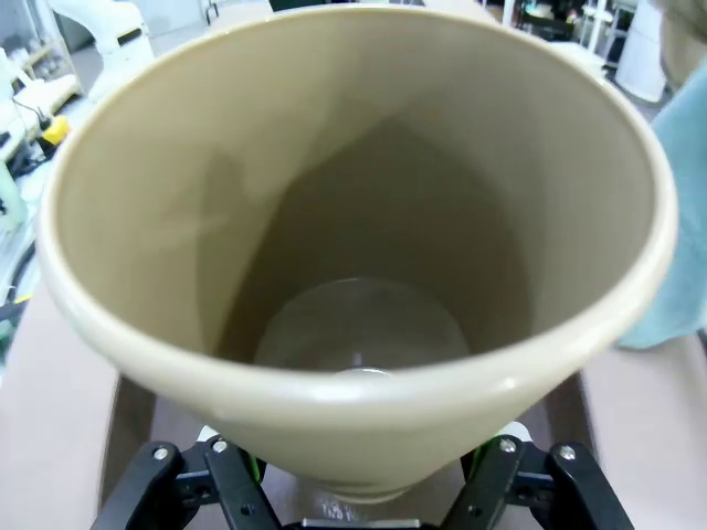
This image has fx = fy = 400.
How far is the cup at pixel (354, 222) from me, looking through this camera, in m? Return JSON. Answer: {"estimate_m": 0.144}
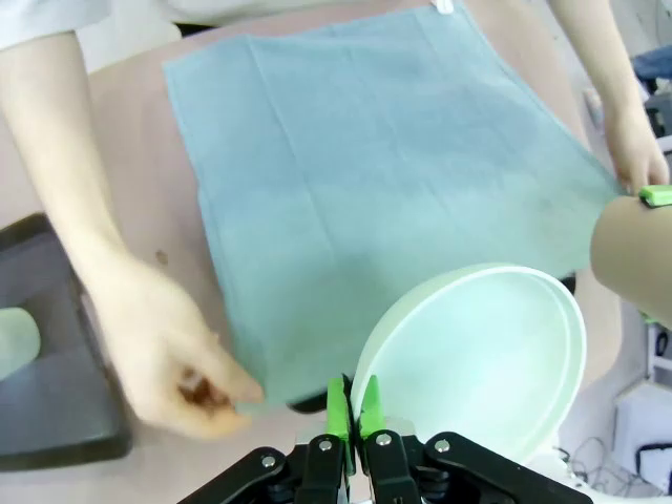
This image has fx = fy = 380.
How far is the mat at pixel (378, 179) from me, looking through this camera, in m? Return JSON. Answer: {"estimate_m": 0.389}
